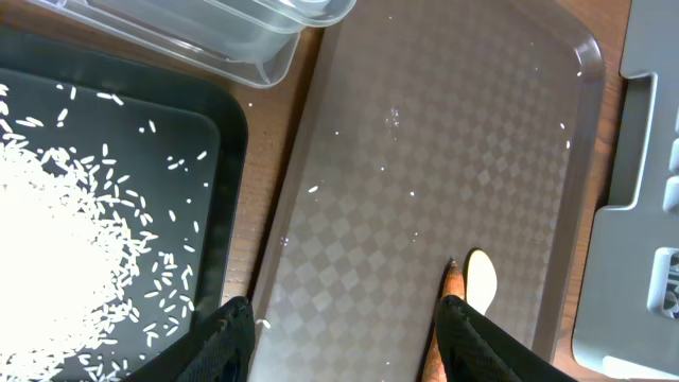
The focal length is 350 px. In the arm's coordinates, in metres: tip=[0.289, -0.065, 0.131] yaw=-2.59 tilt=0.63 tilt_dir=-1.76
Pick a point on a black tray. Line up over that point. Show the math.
Black tray: pixel (187, 104)
Spot straight below the gripper: (245, 241)
Error right in the image ≈ -0.035 m
Error up in the image ≈ 0.081 m
Image right, in the arm's axes = (cos(yaw), sin(yaw)) = (cos(-2.59), sin(-2.59)) = (-0.852, -0.524)
Image up, in the arm's axes = (-sin(yaw), cos(yaw)) = (0.524, -0.852)
Move = error right · image right + error up · image up = -0.035 · (-0.852, -0.524) + 0.081 · (0.524, -0.852) = (0.072, -0.051) m
New position = tip + move = (0.289, -0.065) + (0.072, -0.051) = (0.361, -0.116) m
Distance to move = √(0.072² + (-0.051)²) = 0.088 m
Already lined up (within 0.02 m)? 0.088 ≥ 0.02, so no
